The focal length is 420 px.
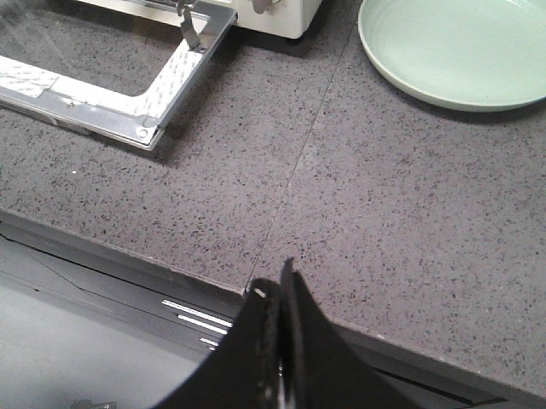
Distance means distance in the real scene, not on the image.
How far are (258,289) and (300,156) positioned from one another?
257mm

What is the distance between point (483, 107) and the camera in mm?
338

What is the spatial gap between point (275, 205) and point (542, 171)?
21.2 cm

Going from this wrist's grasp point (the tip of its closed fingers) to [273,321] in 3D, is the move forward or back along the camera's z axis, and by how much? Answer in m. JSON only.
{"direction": "back", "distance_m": 0.027}

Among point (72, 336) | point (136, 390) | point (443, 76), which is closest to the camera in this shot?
point (443, 76)

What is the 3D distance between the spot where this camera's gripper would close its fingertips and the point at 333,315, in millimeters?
181

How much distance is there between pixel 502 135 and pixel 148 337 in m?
1.029

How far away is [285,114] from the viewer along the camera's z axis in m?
0.378

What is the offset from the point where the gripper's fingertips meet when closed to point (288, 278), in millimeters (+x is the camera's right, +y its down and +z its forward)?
(2, -10, -6)

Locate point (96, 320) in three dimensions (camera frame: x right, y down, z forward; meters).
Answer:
(-0.476, 0.346, 1.161)

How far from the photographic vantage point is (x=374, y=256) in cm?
30.6

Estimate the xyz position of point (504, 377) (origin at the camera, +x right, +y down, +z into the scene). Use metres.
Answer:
(0.144, 0.113, 0.261)

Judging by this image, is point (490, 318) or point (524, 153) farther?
point (524, 153)

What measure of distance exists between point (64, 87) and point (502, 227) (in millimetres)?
368

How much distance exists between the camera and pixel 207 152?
1.183 ft

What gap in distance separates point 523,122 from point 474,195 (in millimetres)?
89

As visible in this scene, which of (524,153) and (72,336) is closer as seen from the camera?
(524,153)

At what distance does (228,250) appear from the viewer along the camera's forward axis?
1.030 feet

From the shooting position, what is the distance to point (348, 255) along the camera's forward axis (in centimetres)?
30.7

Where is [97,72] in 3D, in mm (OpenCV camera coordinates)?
(-170, -120, 416)

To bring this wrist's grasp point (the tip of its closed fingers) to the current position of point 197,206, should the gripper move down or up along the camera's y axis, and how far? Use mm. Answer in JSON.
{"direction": "up", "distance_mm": 22}

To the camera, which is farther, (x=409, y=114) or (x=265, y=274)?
(x=409, y=114)

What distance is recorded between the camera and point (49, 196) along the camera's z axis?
0.347 meters

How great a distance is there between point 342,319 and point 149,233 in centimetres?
15.7

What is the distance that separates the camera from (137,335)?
3.724ft

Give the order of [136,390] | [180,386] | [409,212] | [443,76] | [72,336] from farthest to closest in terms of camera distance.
[72,336] > [136,390] > [443,76] > [409,212] > [180,386]

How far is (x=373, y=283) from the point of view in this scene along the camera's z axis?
296mm
